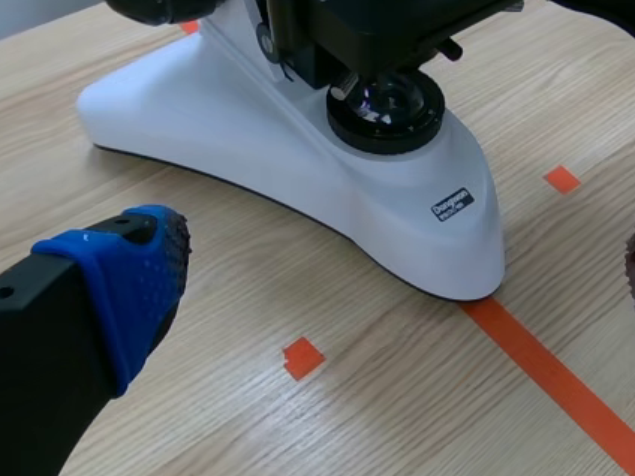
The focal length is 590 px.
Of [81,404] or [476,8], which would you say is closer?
[81,404]

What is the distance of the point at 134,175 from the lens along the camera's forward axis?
41.0cm

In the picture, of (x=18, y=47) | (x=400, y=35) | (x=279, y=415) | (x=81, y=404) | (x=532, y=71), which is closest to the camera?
(x=81, y=404)

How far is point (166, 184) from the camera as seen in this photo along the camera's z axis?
15.91 inches

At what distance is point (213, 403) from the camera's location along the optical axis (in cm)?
31.2

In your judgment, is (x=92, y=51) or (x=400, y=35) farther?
(x=92, y=51)

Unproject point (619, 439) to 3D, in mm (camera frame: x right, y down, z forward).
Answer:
(154, 103, 288)

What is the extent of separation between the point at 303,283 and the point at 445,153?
4.44 inches

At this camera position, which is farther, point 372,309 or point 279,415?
point 372,309

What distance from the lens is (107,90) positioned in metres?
0.39

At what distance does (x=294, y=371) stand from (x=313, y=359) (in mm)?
12

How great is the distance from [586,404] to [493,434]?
54 mm

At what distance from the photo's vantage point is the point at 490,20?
50.8 cm

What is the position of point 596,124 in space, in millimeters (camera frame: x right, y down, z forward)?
(209, -85, 426)

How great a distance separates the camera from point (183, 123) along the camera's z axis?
36.5 centimetres

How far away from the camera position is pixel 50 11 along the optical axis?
1.37m

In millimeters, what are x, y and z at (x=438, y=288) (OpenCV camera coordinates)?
(67, 28, 323)

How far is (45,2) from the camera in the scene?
1357 mm

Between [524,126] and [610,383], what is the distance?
20.2cm

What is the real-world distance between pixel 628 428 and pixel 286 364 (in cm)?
18.2

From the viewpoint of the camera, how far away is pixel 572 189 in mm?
389

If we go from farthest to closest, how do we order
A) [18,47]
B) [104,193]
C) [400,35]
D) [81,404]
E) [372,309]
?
[18,47], [104,193], [372,309], [400,35], [81,404]

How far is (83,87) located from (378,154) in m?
0.28
